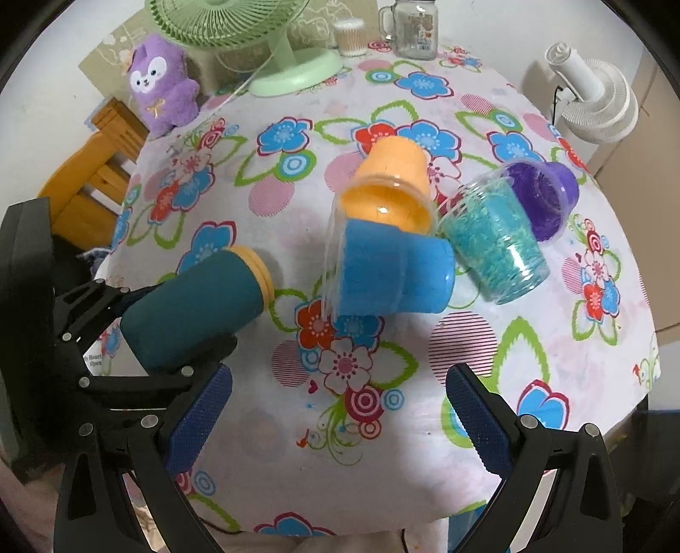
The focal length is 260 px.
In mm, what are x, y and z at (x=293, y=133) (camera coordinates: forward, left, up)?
(282, 56, 197)

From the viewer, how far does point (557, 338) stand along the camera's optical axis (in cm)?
16.4

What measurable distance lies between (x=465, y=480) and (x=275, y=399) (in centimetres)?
17.1

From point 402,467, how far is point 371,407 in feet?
0.186

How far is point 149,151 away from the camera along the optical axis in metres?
0.366

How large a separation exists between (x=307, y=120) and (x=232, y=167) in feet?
0.376

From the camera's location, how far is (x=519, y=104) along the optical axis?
246 millimetres

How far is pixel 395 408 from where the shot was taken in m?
0.178

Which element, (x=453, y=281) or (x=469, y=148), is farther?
(x=469, y=148)

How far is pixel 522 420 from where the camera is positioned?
6.3 centimetres

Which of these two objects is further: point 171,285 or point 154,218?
point 154,218

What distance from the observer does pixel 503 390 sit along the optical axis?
16.4cm

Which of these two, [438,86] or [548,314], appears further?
[438,86]

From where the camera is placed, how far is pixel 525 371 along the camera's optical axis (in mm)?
164

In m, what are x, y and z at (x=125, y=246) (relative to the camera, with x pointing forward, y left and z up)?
(0.292, 0.318, 0.067)

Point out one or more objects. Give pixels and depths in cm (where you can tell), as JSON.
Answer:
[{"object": "purple plush toy", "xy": [163, 89]}, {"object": "small cup", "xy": [349, 38]}, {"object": "green fan", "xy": [272, 46]}, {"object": "wooden chair", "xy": [91, 163]}, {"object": "flowered cloth", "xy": [340, 127], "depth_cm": 27.1}, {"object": "white fan", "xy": [595, 101]}]

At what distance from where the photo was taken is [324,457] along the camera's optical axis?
175 millimetres

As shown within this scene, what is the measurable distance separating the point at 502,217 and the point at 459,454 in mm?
175
